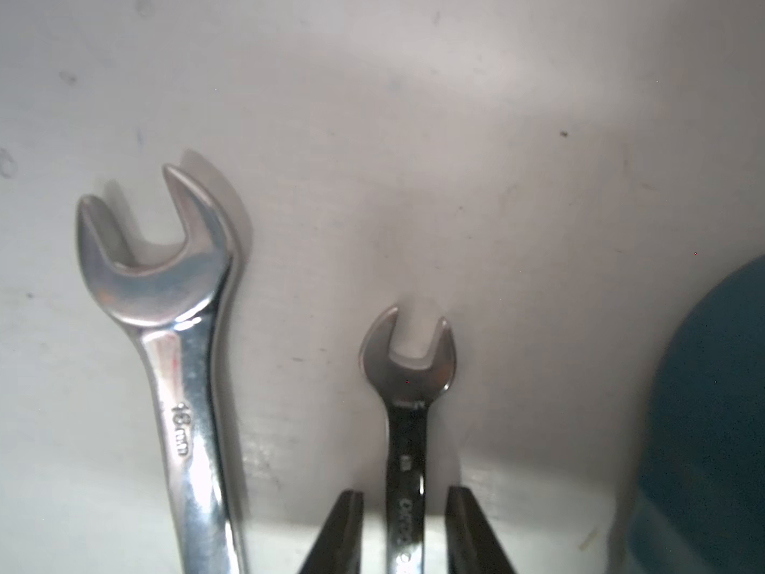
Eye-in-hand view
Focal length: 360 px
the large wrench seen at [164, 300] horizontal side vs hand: Left
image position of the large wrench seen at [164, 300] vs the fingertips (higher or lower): Higher
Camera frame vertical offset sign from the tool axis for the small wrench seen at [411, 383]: Up
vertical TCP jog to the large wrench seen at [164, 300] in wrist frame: 0.05 metres up
